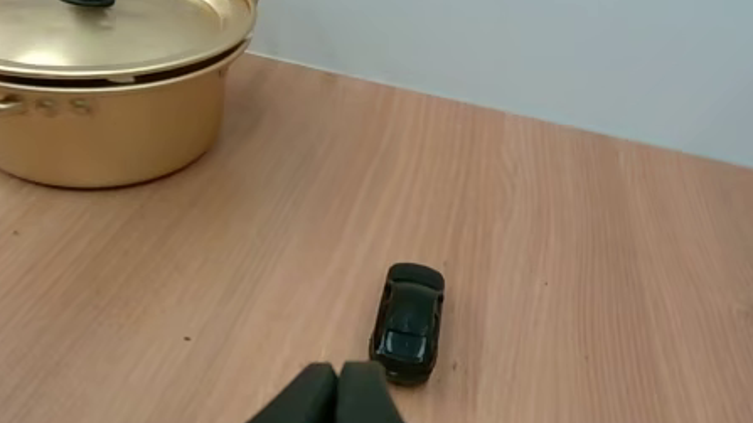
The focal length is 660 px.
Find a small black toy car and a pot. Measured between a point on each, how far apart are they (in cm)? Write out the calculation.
Small black toy car: pixel (410, 322), depth ≈ 27.0 cm
Pot: pixel (73, 80), depth ≈ 28.1 cm
Gap across the image ≈ 17.9 cm
Depth gap = 28.1 - 27.0 = 1.1 cm
Distance = √(gap across the image² + depth gap²) = √(17.9² + 1.1²) = 17.9 cm
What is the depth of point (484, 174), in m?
0.41
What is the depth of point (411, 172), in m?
0.40
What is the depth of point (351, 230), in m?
0.34
